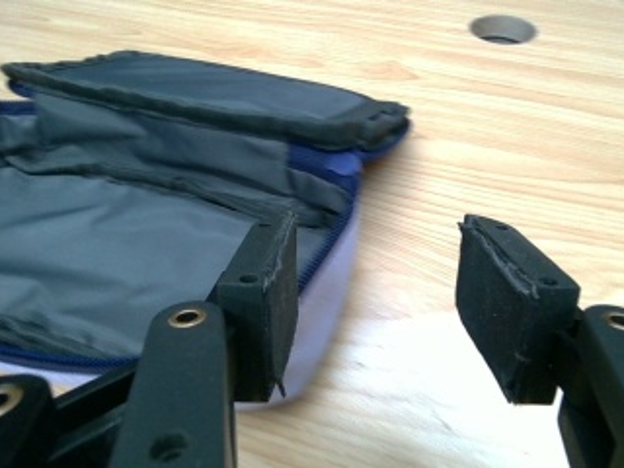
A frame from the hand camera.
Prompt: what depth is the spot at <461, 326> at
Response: It's 16.1 cm away.

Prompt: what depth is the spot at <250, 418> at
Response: It's 14.8 cm away.

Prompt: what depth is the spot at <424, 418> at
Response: It's 14.1 cm away.

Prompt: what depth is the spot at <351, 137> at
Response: It's 18.1 cm away.

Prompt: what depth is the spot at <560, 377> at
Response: It's 7.1 cm away.

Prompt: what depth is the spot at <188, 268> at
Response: It's 18.7 cm away.

